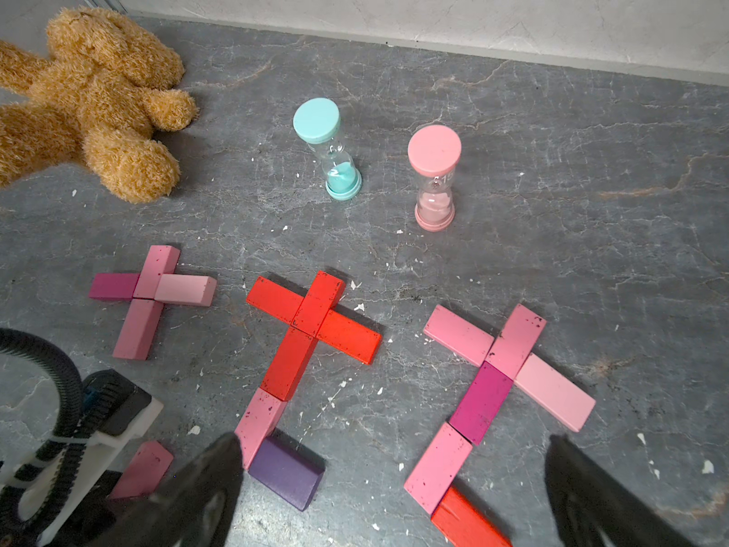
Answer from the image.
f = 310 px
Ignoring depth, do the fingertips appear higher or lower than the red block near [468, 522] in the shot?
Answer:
The fingertips are higher in the shot.
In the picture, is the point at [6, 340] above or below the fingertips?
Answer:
The point at [6, 340] appears above the fingertips in the picture.
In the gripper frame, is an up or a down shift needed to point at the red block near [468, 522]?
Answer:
It's down.
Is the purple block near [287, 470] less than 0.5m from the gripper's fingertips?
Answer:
yes
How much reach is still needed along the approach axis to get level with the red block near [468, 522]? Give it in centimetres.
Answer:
7.2cm from the fingertips.
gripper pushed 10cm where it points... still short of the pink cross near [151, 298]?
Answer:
yes
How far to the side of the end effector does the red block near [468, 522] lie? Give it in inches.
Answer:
2.2in right.
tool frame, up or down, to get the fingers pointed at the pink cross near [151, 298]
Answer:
The gripper should go down.
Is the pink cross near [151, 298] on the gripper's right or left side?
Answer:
For the pink cross near [151, 298], it's left.
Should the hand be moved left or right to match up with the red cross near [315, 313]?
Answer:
The red cross near [315, 313]? left.
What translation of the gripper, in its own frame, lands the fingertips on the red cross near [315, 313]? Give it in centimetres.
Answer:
The gripper should go 8.5cm left, 8.2cm down and 19.5cm forward.
